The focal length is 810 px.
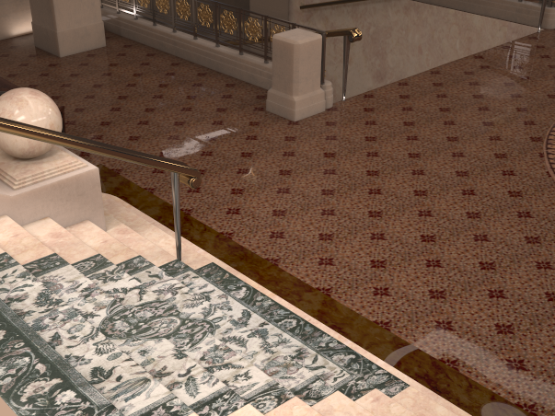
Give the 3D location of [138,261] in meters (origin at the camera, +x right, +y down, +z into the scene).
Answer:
(-0.90, 0.35, 5.20)

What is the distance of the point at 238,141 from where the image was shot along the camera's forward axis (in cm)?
811

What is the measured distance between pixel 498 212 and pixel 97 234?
3288 mm

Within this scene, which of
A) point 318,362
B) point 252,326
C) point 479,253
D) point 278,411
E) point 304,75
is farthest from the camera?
point 304,75

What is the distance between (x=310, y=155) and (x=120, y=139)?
1.93m

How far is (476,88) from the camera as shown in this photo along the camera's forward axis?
939 centimetres

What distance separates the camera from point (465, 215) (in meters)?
6.74

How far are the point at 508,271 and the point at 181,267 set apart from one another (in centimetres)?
237

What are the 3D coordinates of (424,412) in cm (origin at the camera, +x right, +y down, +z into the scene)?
(80, 111, 441)

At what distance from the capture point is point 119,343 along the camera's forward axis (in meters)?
4.01

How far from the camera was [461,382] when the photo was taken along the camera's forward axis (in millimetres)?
4876

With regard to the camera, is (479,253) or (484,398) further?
(479,253)

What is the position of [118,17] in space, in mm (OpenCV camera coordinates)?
(-2208, -2619, 11346)

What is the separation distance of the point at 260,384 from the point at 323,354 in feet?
2.47

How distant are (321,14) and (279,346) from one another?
34.5 ft

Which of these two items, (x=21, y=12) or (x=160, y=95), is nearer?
(x=160, y=95)

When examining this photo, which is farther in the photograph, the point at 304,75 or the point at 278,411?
the point at 304,75

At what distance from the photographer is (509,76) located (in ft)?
31.9

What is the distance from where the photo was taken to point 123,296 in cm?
461

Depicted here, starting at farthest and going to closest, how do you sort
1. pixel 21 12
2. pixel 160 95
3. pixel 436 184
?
pixel 21 12 > pixel 160 95 > pixel 436 184

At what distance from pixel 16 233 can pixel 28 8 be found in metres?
7.32

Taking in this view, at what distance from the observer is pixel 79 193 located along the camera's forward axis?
18.4 feet

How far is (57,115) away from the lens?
5.54 meters
